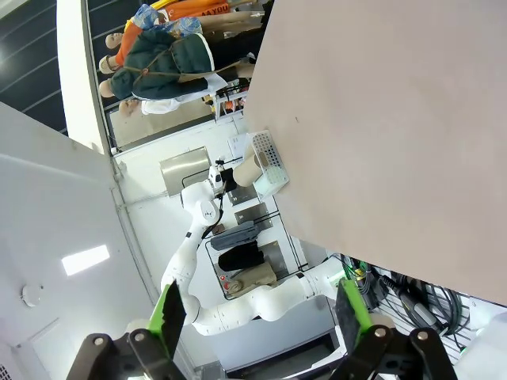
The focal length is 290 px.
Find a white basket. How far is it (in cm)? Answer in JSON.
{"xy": [273, 178], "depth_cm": 92.3}
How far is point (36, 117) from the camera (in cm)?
346.4
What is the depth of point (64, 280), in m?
1.974
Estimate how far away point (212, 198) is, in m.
1.110
